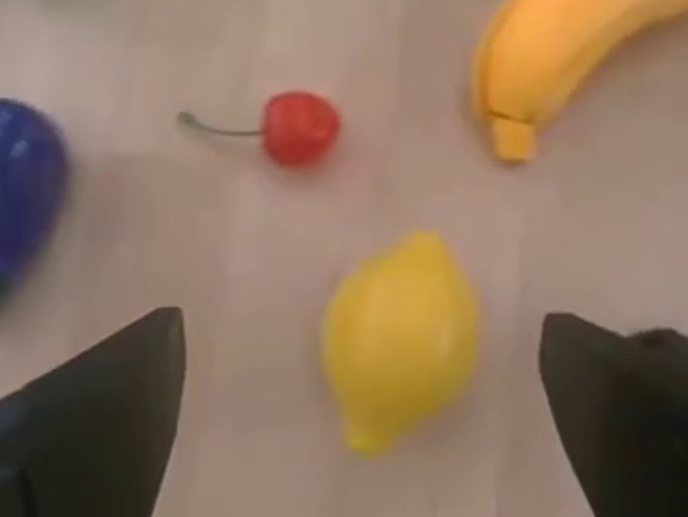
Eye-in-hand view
If the wrist camera were remounted upside down, on which side of the gripper would the banana show up in its photos, right or left?
Left.
Viewing this image upside down (turned, not mirrored), which side of the banana is the lemon on, left or right?
Right.
